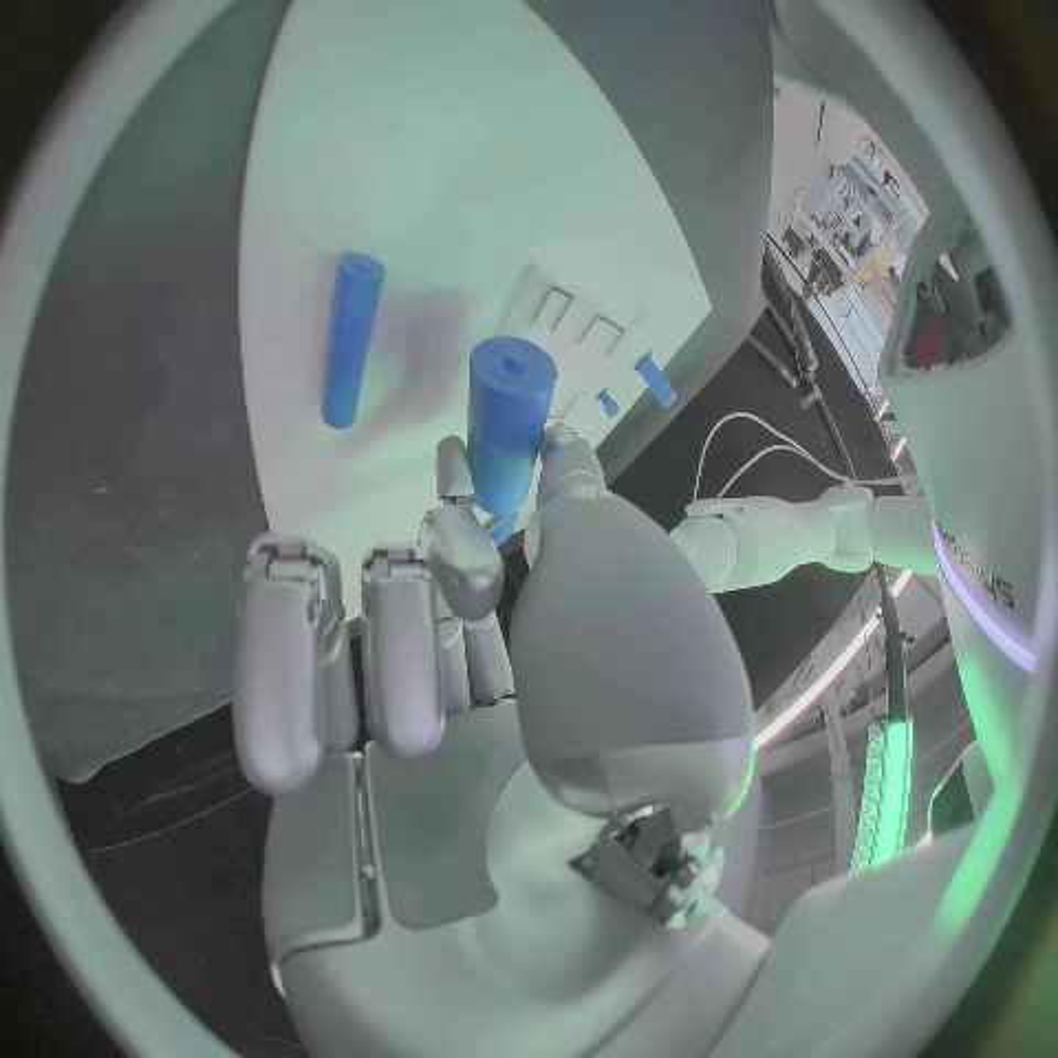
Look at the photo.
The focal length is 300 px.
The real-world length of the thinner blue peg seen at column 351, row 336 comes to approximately 1.9 inches.
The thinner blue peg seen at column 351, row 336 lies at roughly 2.9 inches from the camera.
